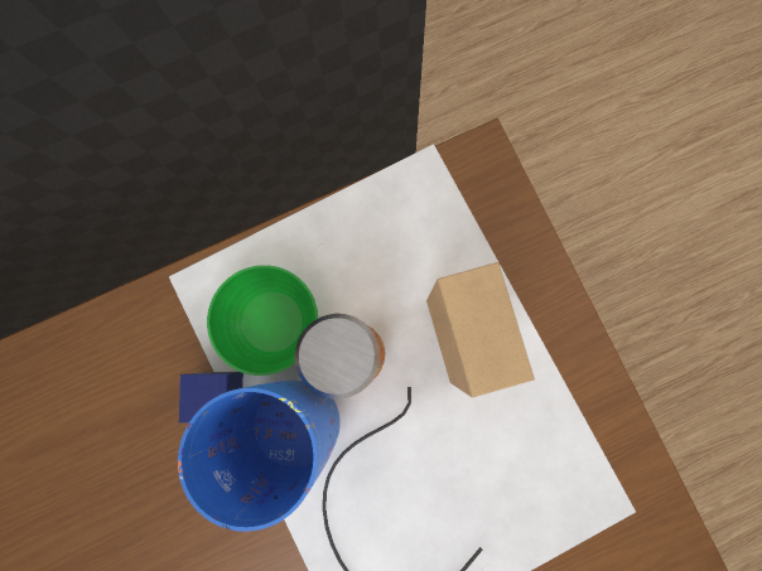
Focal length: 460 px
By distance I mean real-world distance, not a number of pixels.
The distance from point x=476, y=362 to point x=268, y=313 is 244 millimetres.
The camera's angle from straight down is 8 degrees.
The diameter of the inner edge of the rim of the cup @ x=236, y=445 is 90 millimetres.
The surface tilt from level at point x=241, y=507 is 90 degrees.
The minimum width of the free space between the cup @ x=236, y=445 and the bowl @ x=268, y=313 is 8 millimetres.
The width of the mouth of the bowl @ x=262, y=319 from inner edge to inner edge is 101 millimetres.
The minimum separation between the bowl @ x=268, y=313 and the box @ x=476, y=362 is 107 millimetres.
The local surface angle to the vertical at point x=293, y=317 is 90 degrees.
